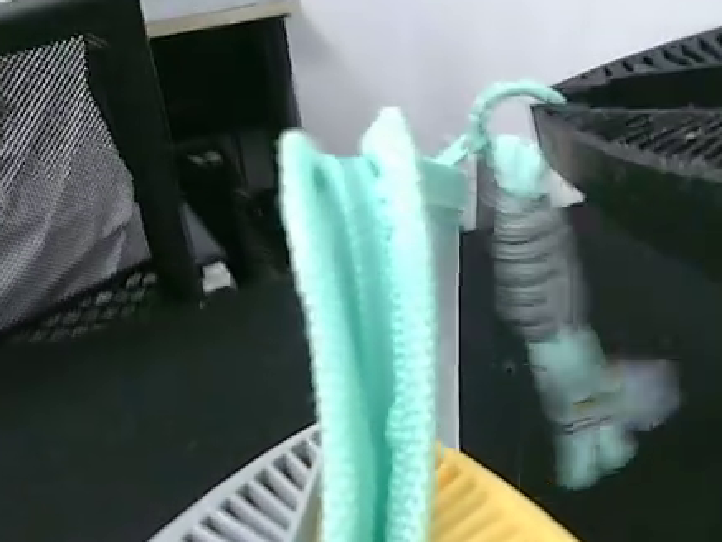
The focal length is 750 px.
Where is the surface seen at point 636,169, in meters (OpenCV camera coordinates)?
(0.057, -0.021, 0.153)

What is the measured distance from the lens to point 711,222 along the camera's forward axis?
13.8 cm

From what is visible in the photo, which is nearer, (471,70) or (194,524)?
(194,524)

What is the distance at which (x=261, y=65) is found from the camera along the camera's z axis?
5.206 feet

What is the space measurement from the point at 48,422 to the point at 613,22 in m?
0.958

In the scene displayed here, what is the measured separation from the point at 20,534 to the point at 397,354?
0.358 m

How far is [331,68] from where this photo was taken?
1.844m

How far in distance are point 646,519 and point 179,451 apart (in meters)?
0.255

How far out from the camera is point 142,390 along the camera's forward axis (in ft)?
1.590

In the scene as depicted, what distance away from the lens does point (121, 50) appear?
0.652 m

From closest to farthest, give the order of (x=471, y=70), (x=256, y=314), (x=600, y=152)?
1. (x=600, y=152)
2. (x=256, y=314)
3. (x=471, y=70)

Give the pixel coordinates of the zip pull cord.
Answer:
[547, 298]

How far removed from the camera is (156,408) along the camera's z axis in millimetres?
467

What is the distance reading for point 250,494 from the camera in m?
0.105

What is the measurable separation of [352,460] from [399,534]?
11mm

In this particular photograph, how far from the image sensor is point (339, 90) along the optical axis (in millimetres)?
1860

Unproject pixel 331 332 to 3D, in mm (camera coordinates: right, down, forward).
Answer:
(-4, 9, 104)

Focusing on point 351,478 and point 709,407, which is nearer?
point 351,478
